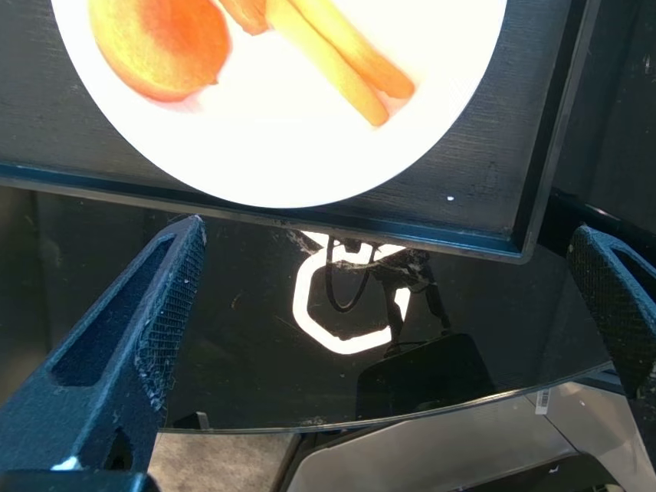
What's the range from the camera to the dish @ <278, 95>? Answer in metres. It's 0.18 metres away.
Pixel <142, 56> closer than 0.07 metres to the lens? no
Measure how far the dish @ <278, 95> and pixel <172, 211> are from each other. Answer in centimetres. Approximately 7 centimetres.
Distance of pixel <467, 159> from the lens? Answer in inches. Looks like 7 inches.
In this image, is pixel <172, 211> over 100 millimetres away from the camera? yes
